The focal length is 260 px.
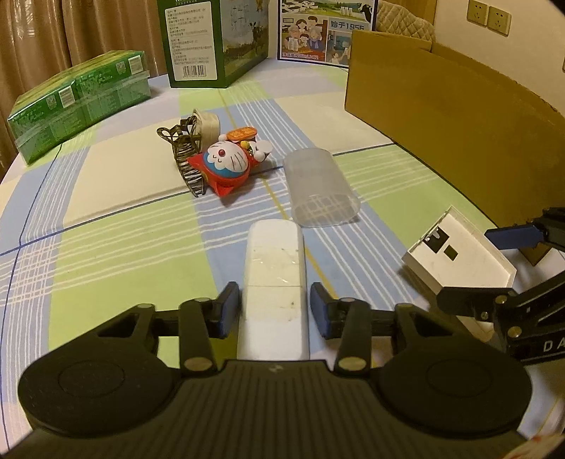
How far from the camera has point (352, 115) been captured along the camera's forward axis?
353 mm

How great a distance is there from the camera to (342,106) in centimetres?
37.1

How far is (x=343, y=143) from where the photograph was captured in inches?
11.69

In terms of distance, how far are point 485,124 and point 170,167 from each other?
327 mm

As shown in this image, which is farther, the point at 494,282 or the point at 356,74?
the point at 356,74

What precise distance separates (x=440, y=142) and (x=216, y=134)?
0.24 metres

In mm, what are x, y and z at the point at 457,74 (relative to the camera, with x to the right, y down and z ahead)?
(177, -146, 179)

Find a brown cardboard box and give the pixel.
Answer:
(440, 115)

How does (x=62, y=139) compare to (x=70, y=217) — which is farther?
(x=62, y=139)

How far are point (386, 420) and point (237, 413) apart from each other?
1.24 inches

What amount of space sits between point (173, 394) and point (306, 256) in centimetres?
15.0

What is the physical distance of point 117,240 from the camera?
197 mm

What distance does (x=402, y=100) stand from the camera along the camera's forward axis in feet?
0.86

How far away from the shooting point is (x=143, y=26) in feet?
2.92

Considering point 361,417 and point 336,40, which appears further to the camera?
point 336,40

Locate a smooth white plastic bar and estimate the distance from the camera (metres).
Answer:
(274, 282), 0.153 metres

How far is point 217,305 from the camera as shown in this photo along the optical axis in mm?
109

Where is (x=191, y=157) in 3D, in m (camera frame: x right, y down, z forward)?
(-0.075, -0.061, 0.225)

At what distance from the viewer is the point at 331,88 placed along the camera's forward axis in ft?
1.41

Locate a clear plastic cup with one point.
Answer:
(319, 186)

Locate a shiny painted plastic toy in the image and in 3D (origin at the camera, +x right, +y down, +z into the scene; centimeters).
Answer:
(225, 166), at (-4.2, -4.9, 21.3)
